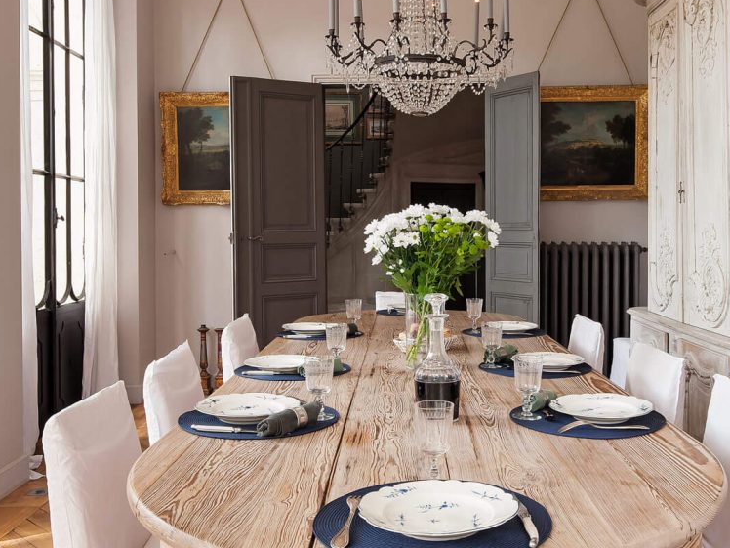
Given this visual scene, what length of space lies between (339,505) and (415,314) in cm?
154

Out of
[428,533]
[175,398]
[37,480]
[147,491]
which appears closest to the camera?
[428,533]

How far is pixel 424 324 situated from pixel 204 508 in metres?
1.30

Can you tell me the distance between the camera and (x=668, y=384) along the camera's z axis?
7.53 ft

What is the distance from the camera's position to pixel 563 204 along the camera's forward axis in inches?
221

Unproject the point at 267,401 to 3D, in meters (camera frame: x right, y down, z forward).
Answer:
(-0.26, 0.34, 2.07)

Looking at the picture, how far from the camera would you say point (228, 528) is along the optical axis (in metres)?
1.29

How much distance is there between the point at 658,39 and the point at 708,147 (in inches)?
38.7

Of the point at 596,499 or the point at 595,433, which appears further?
the point at 595,433

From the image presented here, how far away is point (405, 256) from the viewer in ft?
8.20

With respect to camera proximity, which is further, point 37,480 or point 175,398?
point 37,480

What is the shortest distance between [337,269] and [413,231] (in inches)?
224

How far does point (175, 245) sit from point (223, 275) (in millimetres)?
437

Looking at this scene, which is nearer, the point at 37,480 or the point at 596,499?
the point at 596,499

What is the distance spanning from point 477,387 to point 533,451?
0.65 metres

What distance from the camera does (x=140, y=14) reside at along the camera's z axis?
5473mm

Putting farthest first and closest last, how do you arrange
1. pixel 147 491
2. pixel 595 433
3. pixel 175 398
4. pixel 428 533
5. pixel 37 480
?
pixel 37 480 > pixel 175 398 > pixel 595 433 > pixel 147 491 > pixel 428 533

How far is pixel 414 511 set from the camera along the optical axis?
1.31 metres

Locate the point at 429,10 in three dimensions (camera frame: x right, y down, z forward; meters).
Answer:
(0.42, -1.72, 4.85)

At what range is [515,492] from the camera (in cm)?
142

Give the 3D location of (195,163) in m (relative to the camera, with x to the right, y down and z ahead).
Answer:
(-1.28, -0.84, 5.78)

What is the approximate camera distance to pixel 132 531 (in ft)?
6.07

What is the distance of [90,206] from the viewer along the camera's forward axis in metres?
5.11
